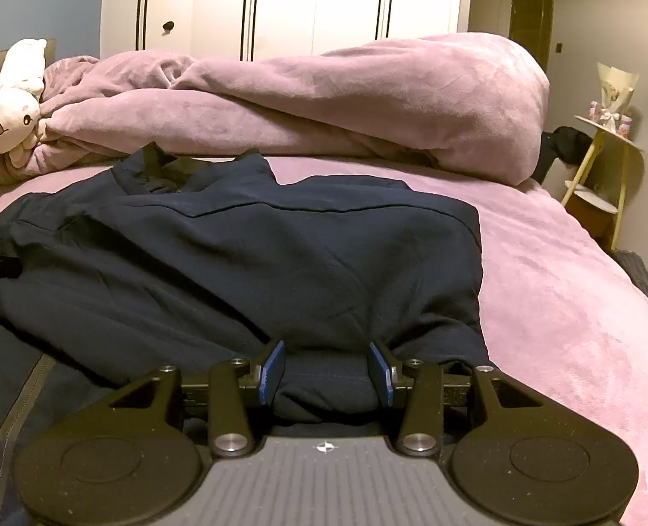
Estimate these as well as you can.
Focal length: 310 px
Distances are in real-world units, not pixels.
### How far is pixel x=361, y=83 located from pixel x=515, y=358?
Roughly 37.9 centimeters.

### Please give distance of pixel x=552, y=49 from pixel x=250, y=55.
Around 247.5 centimeters.

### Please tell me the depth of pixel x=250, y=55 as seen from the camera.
Looks like 160.3 centimeters.

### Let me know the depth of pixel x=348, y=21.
144.9 centimeters.

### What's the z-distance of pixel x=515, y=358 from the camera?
About 15.6 centimeters from the camera.

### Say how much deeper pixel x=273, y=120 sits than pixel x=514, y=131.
That's about 7.5 centimeters.

